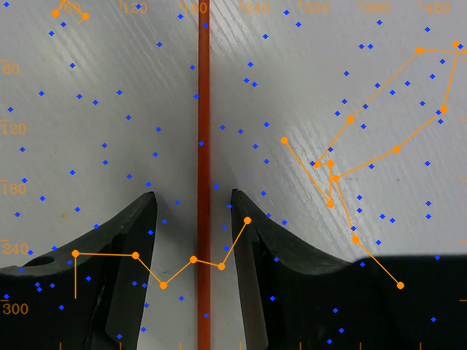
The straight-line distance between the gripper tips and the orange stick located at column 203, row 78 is 5.3 cm.
